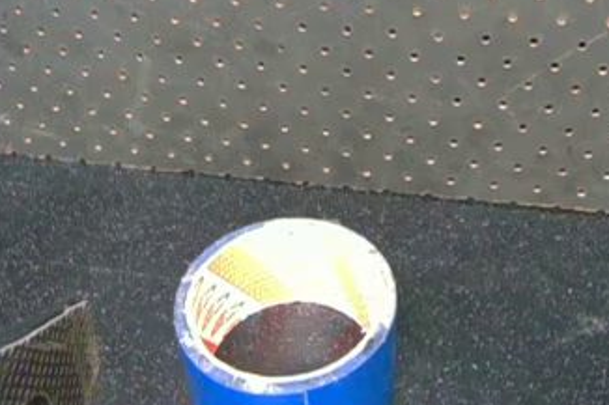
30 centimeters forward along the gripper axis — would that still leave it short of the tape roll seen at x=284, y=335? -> no
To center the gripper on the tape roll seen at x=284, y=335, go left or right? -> left
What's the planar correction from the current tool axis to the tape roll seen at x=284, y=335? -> left by 4.6 centimeters / down by 14.6 centimeters
